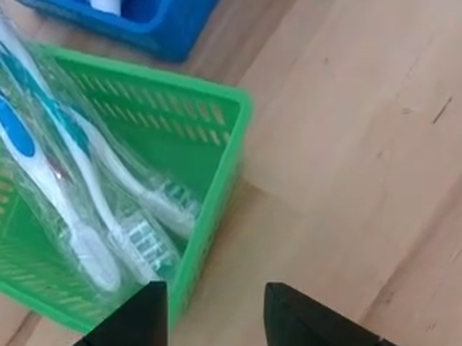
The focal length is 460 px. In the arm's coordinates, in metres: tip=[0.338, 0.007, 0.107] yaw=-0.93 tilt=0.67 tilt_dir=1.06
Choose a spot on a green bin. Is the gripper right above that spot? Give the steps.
Green bin: pixel (207, 135)
Where the gripper would land: (275, 326)
Error right in the image: about -0.025 m
Error up in the image: about 0.090 m
Image right, in the arm's axes = (cos(yaw), sin(yaw)) = (cos(-0.93), sin(-0.93)) = (0.598, -0.802)
Image up, in the arm's axes = (-sin(yaw), cos(yaw)) = (0.802, 0.598)
Move = error right * image right + error up * image up = -0.025 * (0.598, -0.802) + 0.090 * (0.802, 0.598) = (0.057, 0.074) m
Target = tip + move = (0.338, 0.007) + (0.057, 0.074) = (0.395, 0.081) m
Length of the move = sqrt(0.057^2 + 0.074^2) = 0.093 m
Lined up (within 0.02 m)? 0.093 >= 0.02, so no
